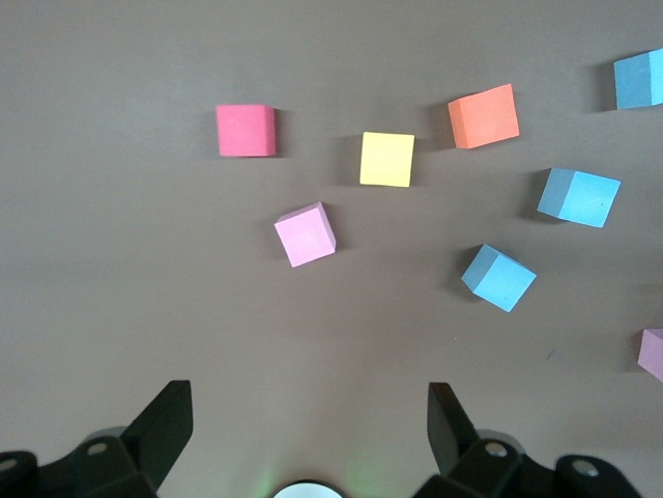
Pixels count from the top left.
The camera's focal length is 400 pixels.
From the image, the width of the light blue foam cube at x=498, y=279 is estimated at 7.7 cm.
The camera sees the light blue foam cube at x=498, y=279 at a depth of 52.6 cm.
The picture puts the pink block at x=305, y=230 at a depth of 51.8 cm.
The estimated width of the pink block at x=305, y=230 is 6.4 cm.
